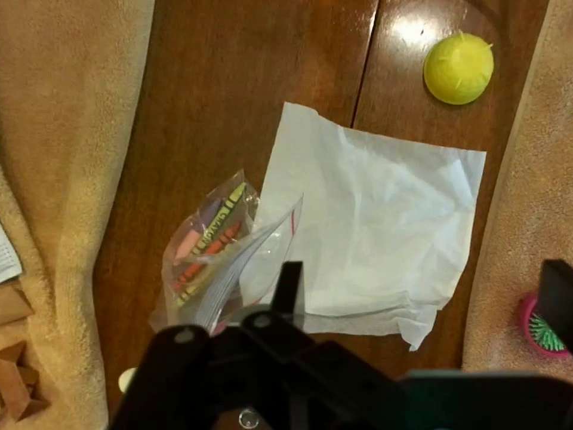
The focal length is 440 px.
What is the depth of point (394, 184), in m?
0.370
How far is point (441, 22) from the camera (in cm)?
38.1
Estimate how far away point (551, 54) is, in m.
0.382
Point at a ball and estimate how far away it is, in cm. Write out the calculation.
Position in the image: (459, 64)
Edge pixels: (428, 53), (488, 83)
Span in the image = sqrt((488 - 428)^2 + (83 - 53)^2) = 67 px
Actual span: about 5.5 cm
Depth = focal length * actual span / span in the image = 440 * 5.5 / 67 = 36.1 cm
